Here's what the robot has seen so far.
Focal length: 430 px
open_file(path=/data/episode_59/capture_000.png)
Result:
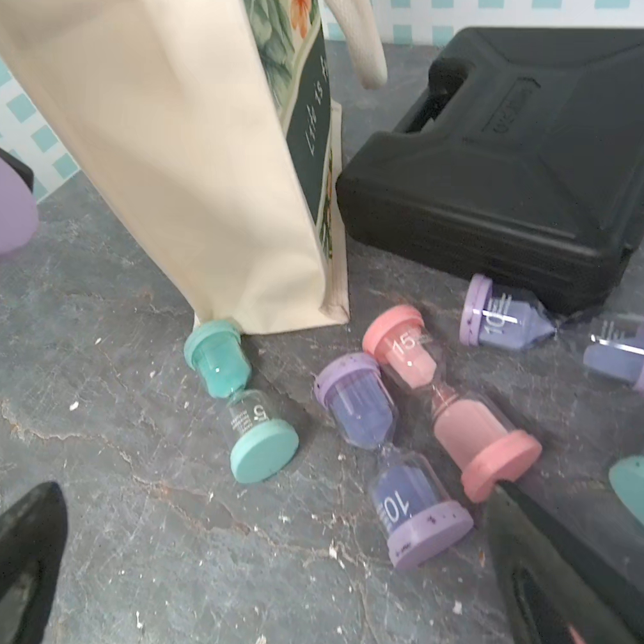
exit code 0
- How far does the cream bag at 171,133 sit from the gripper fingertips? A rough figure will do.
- 20 cm
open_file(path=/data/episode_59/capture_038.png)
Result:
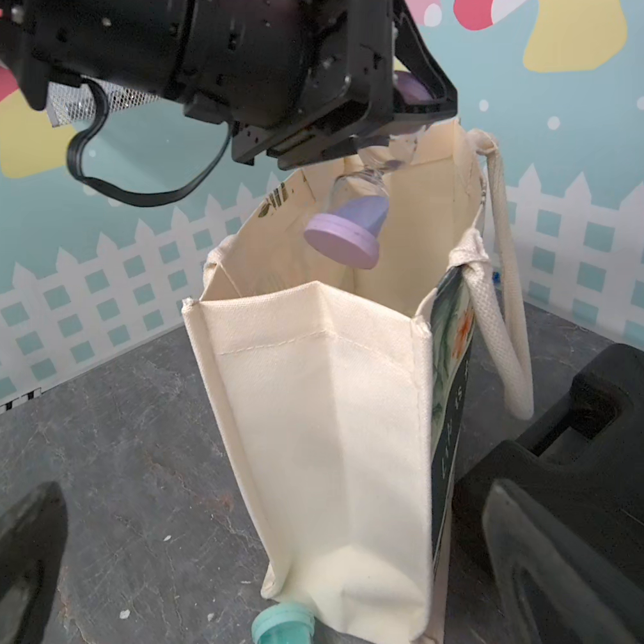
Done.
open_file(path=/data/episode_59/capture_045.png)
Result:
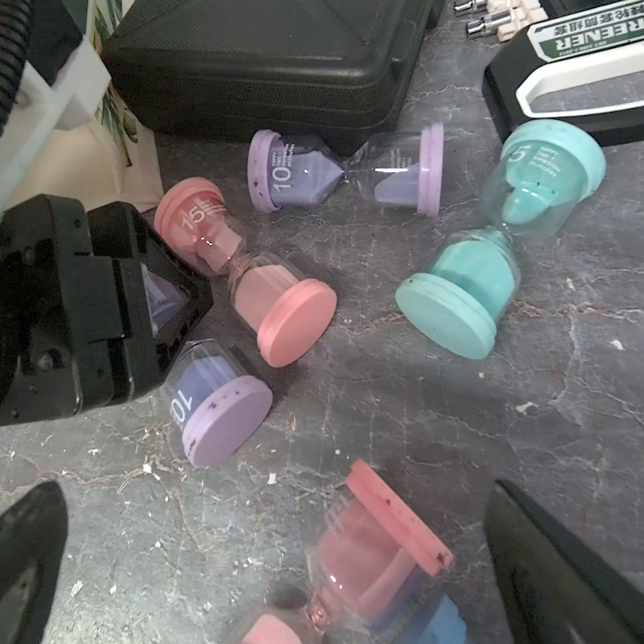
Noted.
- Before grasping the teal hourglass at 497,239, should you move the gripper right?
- yes
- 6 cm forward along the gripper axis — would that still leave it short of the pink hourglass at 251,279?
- yes
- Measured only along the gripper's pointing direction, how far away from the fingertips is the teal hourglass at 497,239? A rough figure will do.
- 11 cm
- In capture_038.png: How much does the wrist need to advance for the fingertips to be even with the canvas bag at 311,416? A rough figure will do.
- 12 cm
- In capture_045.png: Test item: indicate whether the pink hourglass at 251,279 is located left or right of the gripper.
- left
